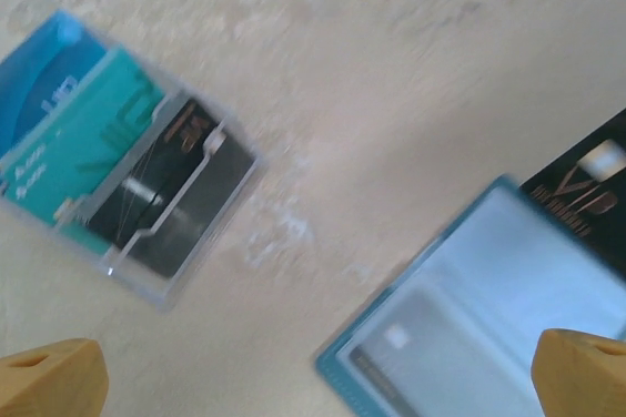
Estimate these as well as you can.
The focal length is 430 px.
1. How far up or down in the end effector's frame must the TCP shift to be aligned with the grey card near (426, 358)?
101 millimetres down.
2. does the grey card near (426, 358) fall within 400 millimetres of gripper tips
Yes.
